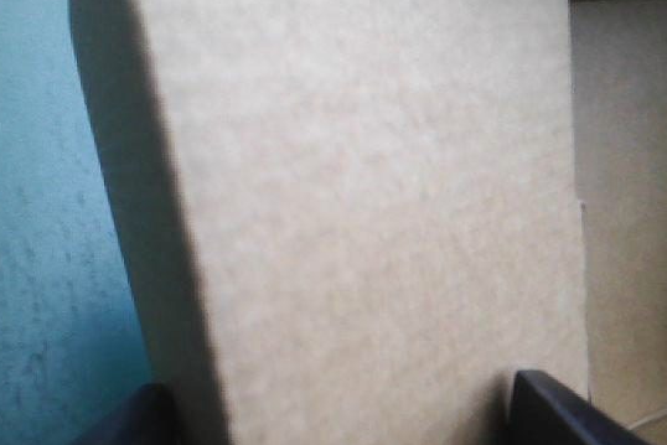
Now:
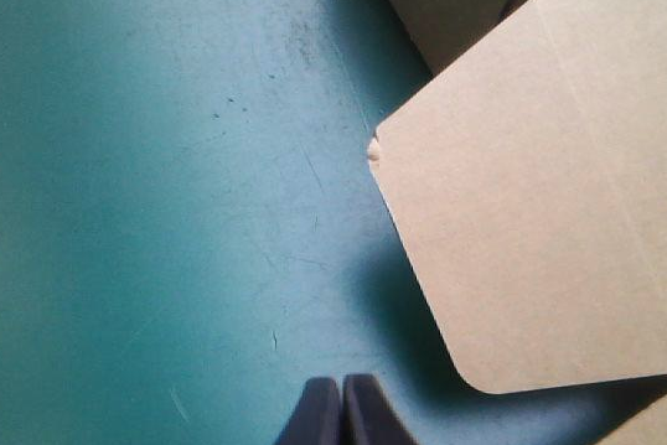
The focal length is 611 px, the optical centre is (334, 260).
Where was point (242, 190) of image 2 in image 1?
out of view
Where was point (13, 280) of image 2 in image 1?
out of view
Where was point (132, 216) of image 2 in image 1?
out of view
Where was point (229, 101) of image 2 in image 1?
out of view
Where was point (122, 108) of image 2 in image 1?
out of view
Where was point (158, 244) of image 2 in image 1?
out of view
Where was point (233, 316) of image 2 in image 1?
out of view
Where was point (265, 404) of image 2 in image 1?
out of view
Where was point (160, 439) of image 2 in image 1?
out of view
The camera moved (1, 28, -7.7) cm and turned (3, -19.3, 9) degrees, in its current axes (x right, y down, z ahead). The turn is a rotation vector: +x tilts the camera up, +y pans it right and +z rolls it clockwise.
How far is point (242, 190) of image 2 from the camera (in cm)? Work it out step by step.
In image 1: out of view, so can't triangulate
Depth ≈ 34.0 cm
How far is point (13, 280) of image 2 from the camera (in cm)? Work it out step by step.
In image 1: out of view, so can't triangulate
Depth ≈ 31.3 cm
